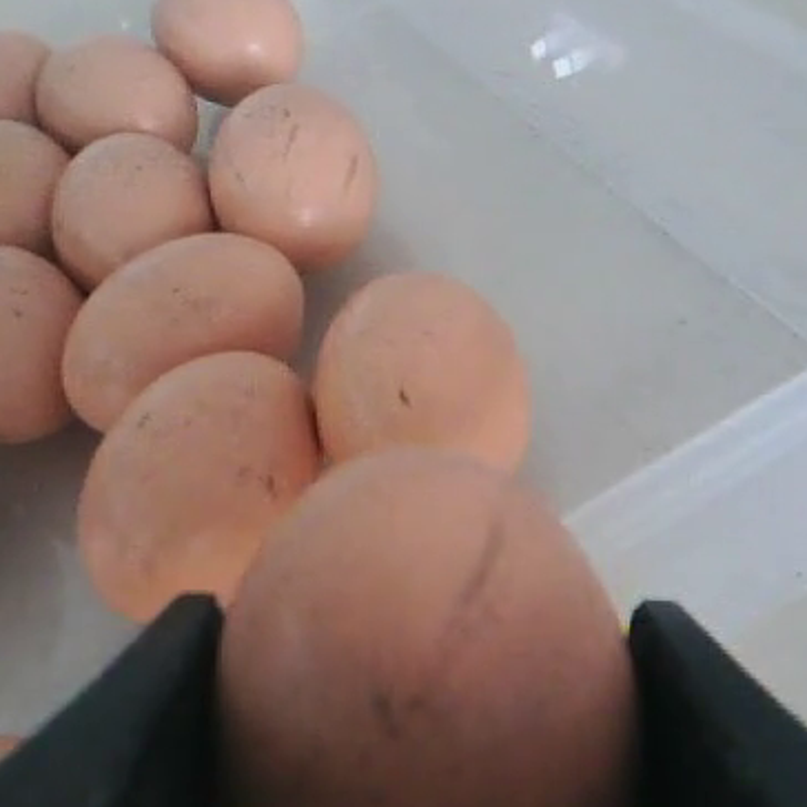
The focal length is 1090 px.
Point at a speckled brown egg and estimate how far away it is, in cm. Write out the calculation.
Pixel: (293, 176)
Endpoints: (217, 132), (373, 212)
Apparent size = √((373 − 217)² + (212 − 132)²) = 175 px
Actual size ≈ 4.4 cm
Distance from the camera = focal length × actual size ÷ apparent size = 1090 × 4.4 ÷ 175 = 27.4 cm
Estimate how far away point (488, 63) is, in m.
0.34
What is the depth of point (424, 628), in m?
0.09
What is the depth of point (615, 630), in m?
0.10
